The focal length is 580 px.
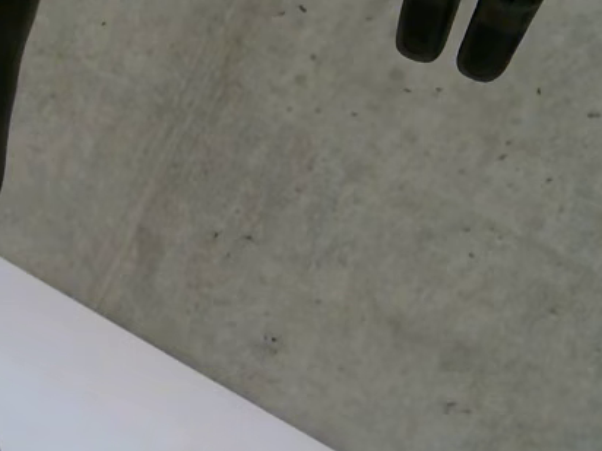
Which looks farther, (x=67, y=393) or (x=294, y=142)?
(x=294, y=142)

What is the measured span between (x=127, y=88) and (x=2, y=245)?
0.257 meters

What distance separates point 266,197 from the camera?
65.0 cm

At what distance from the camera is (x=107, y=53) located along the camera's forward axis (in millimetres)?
662

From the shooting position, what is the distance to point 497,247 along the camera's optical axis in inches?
24.47

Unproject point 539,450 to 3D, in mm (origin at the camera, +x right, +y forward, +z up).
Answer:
(248, 629, -234)

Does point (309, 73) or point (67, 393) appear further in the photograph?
point (309, 73)

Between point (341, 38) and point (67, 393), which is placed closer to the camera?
point (67, 393)

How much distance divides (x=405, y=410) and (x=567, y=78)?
15.33 inches

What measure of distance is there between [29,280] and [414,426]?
0.475 m

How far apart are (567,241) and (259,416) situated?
37.5cm

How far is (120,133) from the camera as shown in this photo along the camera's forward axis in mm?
667

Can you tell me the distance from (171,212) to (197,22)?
0.222 meters

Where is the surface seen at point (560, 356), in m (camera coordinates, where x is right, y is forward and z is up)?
(0.266, 0.621, -0.135)

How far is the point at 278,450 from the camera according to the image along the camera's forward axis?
59.6 centimetres

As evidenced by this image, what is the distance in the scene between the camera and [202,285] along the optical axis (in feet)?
2.184

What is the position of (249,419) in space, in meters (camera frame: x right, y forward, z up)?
(-0.057, 0.624, -0.208)

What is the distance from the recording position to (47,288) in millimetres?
675

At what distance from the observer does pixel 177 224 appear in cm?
66.5

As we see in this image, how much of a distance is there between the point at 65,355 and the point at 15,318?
7.0 centimetres

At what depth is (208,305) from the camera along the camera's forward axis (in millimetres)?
666
